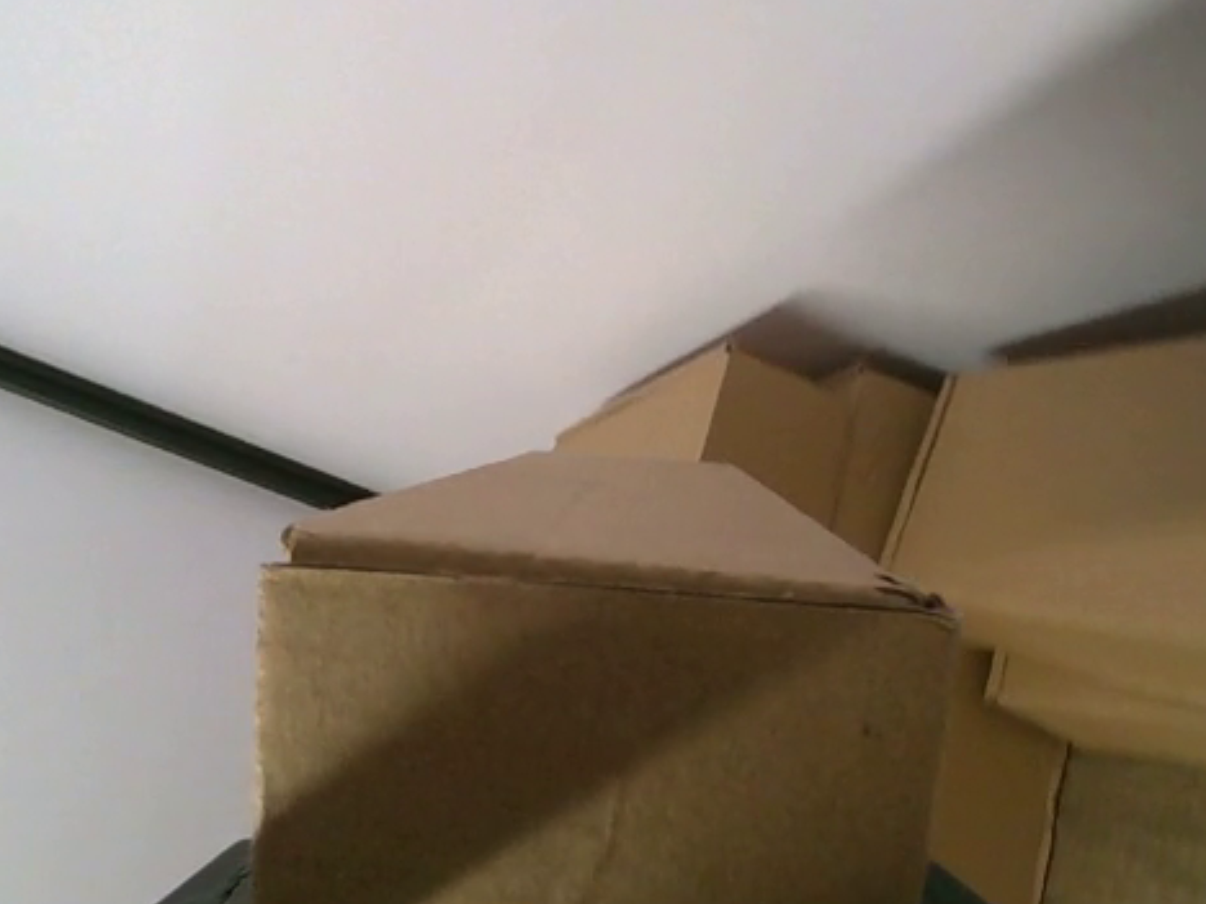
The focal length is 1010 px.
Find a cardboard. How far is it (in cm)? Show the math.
Pixel: (596, 717)
Opposite edges: (261, 780), (928, 799)
Span in the image = √((928 − 261)² + (799 − 780)²) = 667 px
Actual span ≈ 5.0 cm
Distance = focal length × actual span ÷ span in the image = 1010 × 5.0 ÷ 667 = 7.6 cm
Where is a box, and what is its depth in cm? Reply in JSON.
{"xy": [1153, 511], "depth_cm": 28.3}
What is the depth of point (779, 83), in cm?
29.0
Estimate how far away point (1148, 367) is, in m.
0.305
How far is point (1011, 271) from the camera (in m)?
0.343
